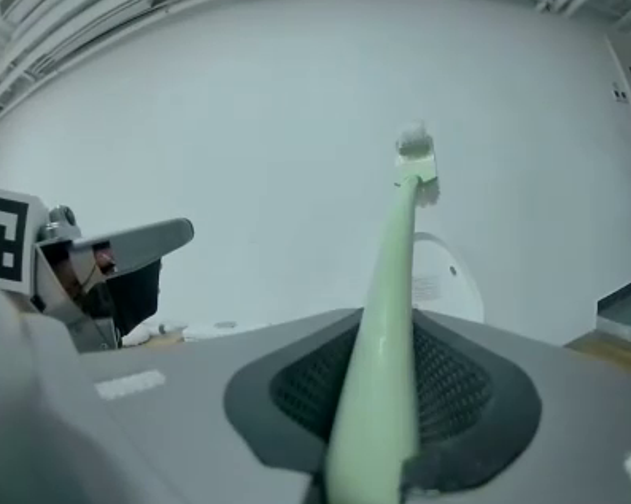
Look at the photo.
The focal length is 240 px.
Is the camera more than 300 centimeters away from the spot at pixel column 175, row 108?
Nope.
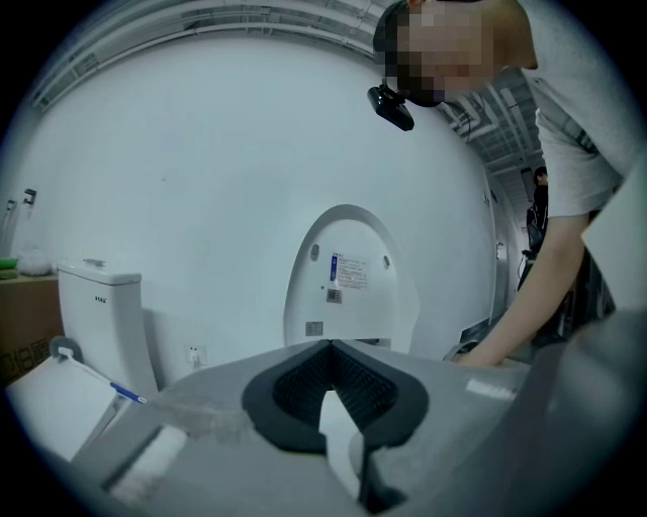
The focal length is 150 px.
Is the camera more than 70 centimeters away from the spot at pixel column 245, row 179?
Nope.
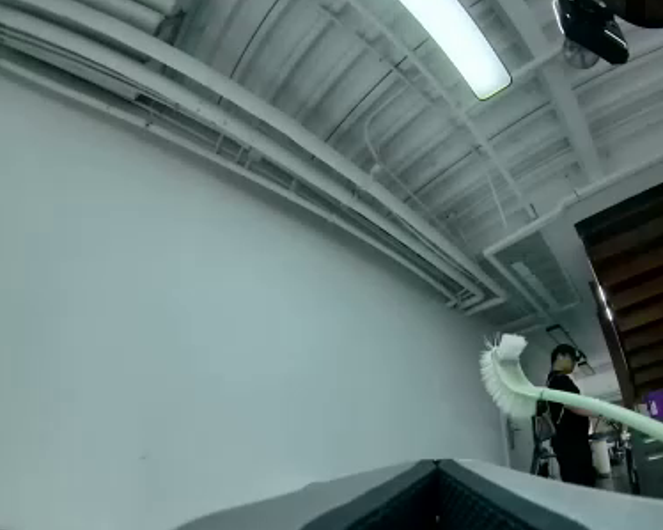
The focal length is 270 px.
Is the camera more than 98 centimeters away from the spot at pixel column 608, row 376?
Yep.
